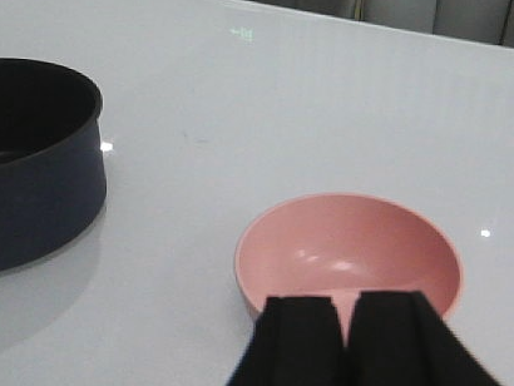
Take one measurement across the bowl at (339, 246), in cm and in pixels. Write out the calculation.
True size ≈ 13.4 cm
Edge pixels: (235, 261), (458, 261)
Size in pixels = 458 − 235 = 223 px
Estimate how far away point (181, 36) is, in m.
0.793
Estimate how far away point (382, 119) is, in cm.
64.2
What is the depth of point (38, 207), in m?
0.402
